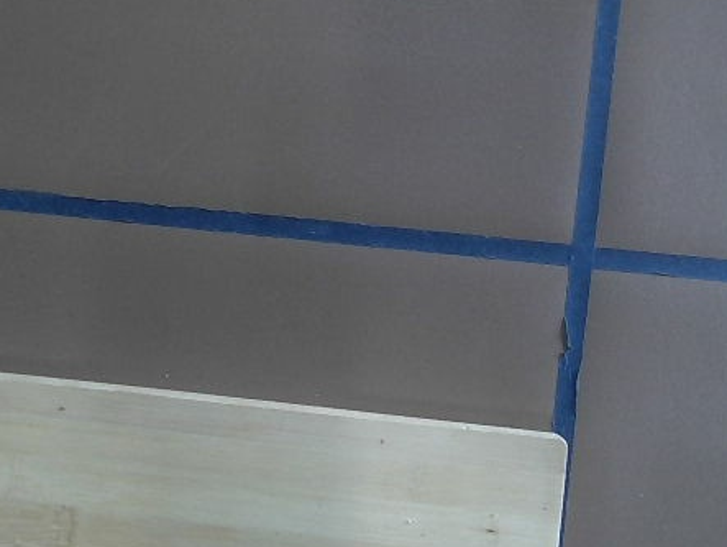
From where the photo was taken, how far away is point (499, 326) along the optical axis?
34.7 cm

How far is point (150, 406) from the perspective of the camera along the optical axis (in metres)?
0.340

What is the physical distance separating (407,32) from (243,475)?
21.6 cm

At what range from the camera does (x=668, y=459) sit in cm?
34.0

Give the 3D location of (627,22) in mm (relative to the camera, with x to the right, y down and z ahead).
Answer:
(122, -115, 350)

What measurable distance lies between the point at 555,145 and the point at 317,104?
0.112 meters

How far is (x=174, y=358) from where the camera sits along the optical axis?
0.354 meters

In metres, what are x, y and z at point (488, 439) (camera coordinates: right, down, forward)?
(0.055, 0.074, 0.333)

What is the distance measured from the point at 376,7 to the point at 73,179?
163 mm

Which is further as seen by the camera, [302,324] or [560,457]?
[302,324]

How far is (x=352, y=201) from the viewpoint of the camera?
1.159 ft

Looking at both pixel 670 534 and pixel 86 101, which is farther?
pixel 86 101

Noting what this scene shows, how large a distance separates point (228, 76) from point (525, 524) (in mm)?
245

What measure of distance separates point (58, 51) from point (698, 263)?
12.33 inches

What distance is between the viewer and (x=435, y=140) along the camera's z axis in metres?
0.353

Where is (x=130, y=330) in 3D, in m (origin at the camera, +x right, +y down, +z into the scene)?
(-0.108, 0.027, 0.355)

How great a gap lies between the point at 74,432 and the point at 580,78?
0.280 m

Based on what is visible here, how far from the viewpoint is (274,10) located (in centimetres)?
36.0

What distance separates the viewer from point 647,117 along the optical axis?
1.140ft

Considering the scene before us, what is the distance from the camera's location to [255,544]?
1.094 feet
